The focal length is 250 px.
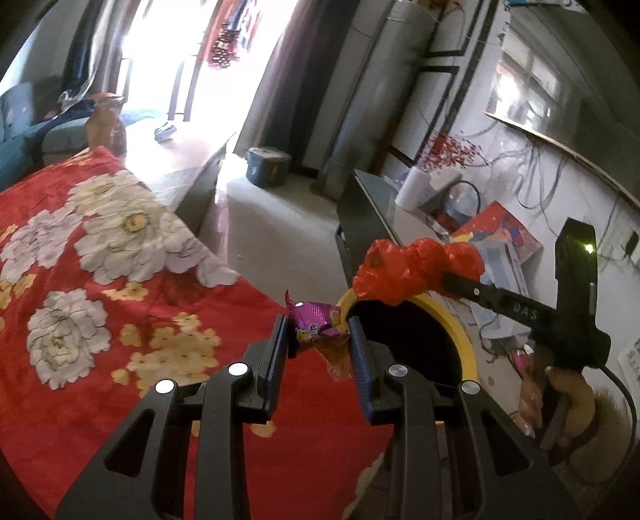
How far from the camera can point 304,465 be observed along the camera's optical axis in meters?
0.131

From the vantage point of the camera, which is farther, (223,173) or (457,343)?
(223,173)

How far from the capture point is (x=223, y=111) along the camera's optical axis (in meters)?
2.061

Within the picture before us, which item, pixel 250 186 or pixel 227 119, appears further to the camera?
pixel 227 119

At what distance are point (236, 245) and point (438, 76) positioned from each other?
1691 mm

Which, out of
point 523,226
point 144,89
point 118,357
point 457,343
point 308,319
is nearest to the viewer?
point 308,319

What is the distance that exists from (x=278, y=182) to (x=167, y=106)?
4.787ft

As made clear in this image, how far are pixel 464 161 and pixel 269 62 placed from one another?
1550mm

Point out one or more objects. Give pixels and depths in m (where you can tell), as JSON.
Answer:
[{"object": "purple snack wrapper", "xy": [314, 326], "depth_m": 0.113}, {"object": "red flowered blanket", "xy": [100, 288]}, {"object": "blue storage box", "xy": [266, 168], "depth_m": 1.650}, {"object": "red bag", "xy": [412, 268], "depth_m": 0.212}, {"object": "yellow-rimmed trash bin", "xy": [460, 332], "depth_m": 0.390}]

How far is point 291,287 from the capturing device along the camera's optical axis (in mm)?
1094

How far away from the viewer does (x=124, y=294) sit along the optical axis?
0.183 meters

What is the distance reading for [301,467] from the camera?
0.423 ft

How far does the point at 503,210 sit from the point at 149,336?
1.070 m

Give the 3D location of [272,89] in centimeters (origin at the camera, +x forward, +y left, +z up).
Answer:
(151.2, 35.3, 132.5)

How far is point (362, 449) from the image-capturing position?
151 mm

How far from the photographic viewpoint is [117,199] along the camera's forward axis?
265 millimetres

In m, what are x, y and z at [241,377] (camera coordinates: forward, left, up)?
(0.074, 0.026, -0.039)

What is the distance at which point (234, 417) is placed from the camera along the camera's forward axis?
59 millimetres
